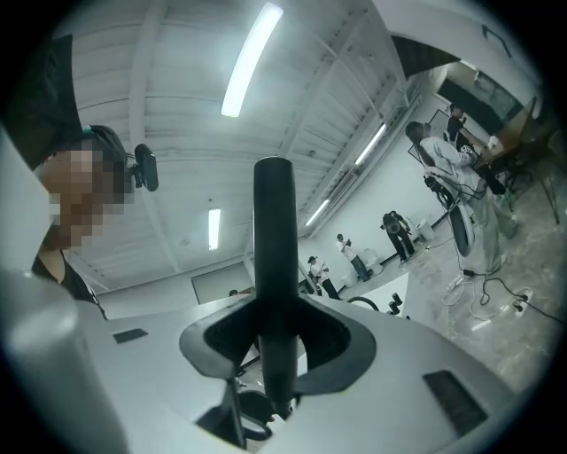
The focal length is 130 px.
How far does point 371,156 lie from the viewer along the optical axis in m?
3.115

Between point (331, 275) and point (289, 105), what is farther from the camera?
point (331, 275)

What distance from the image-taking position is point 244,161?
5.480 ft

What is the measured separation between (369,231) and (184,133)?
459.3 cm

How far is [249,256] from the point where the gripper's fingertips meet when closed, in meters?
3.773

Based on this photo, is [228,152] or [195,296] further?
[195,296]

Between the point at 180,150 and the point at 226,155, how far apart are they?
548 millimetres

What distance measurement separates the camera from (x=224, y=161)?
1516 millimetres

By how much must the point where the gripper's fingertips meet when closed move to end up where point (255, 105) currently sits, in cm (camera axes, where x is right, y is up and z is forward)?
(-29.3, 141.1, 105.3)

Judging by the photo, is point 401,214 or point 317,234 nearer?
point 401,214

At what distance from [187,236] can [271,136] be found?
211.1 cm

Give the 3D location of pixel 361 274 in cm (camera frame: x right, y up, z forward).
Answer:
(224.3, -131.0, 334.1)

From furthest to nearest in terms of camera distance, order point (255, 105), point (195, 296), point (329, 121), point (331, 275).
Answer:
point (331, 275) → point (195, 296) → point (329, 121) → point (255, 105)

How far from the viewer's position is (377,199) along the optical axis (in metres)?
3.284

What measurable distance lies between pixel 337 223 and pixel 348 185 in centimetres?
142.2

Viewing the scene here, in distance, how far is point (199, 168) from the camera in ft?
4.543

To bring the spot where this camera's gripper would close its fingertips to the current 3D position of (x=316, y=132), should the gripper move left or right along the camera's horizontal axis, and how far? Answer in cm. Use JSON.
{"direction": "right", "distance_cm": 56.1}

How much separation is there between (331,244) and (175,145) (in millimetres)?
4890

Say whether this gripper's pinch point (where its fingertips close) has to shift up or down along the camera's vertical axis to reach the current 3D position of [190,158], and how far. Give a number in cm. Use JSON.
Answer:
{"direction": "up", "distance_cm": 84.6}

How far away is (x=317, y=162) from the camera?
2483 millimetres

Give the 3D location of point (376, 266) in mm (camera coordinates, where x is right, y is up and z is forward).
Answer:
(2511, -1030, 3085)

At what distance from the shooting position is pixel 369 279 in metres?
3.180

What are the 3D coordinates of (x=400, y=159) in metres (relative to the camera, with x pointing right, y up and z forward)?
(3.086, 1.814, 2.593)

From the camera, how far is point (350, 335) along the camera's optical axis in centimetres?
6.0

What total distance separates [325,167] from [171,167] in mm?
2772

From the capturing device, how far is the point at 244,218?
8.573ft

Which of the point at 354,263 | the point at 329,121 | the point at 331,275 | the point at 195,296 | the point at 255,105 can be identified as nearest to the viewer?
the point at 255,105
